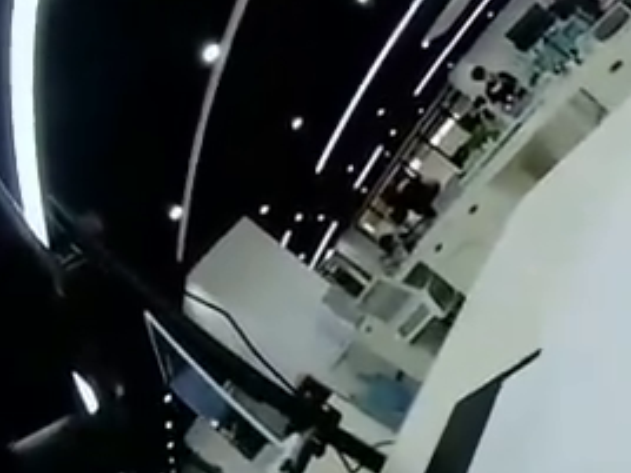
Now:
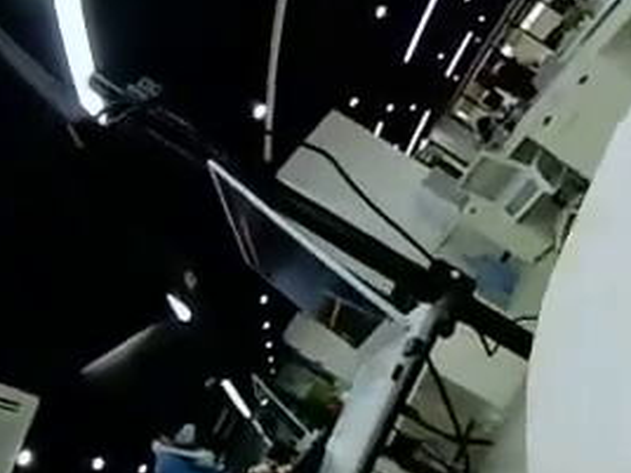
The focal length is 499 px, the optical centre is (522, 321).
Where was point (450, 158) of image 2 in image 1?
[354, 271]
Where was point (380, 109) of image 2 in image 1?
[288, 218]
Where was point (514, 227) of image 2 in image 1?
[407, 347]
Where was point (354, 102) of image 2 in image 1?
[264, 210]
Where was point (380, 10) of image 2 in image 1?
[296, 121]
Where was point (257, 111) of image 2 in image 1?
[174, 213]
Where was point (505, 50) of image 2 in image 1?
[413, 164]
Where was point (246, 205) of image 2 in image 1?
[170, 349]
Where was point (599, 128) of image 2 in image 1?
[486, 255]
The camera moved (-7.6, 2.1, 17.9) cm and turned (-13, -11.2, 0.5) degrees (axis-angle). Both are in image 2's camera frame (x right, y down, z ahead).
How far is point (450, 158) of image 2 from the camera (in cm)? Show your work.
In image 1: (354, 271)
Lens distortion: too large to triangulate
Estimated depth ~ 522.7 cm
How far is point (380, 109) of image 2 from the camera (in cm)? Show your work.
In image 1: (288, 218)
Lens distortion: too large to triangulate
Estimated depth ~ 514.7 cm
